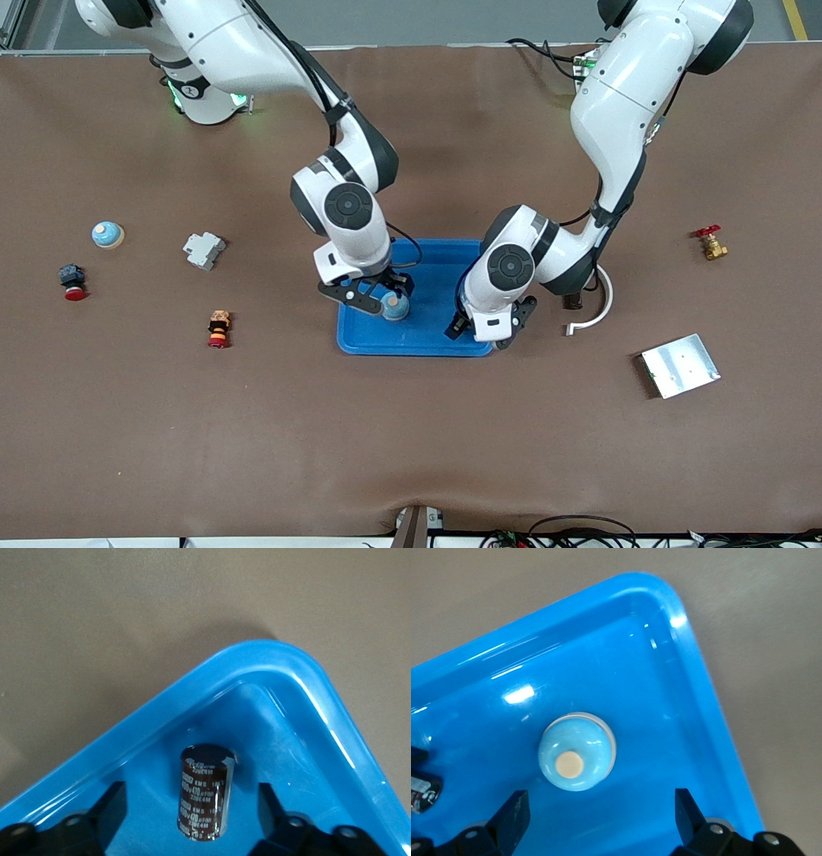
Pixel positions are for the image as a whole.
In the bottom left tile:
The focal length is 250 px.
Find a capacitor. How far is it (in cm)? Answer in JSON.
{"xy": [203, 792], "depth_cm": 12.6}
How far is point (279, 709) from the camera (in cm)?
14.4
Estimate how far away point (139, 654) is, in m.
0.14
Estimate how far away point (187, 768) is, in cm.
12.7
